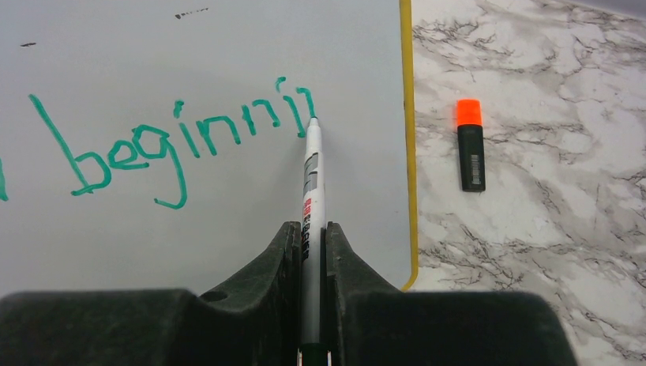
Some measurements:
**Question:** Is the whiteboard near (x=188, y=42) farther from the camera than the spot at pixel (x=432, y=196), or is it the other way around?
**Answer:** The spot at pixel (x=432, y=196)

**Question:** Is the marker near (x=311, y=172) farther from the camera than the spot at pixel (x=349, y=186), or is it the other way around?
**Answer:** The spot at pixel (x=349, y=186)

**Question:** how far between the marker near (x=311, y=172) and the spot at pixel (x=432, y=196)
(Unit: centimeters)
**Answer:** 23.4 centimeters

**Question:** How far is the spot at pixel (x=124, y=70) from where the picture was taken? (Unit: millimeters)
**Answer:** 161 millimeters

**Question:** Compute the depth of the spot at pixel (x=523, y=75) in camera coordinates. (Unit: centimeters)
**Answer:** 41.5 centimeters

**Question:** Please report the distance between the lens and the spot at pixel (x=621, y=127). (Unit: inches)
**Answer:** 15.6 inches

